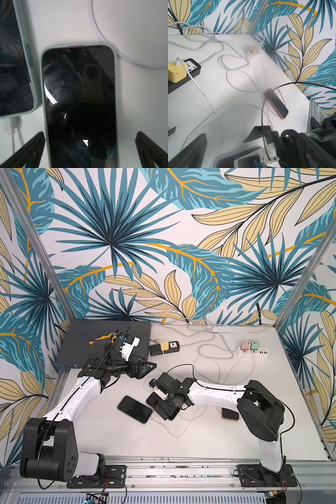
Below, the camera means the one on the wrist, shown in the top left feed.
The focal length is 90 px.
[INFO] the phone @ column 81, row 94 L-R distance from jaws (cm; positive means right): -1
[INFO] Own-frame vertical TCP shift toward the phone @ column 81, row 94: up
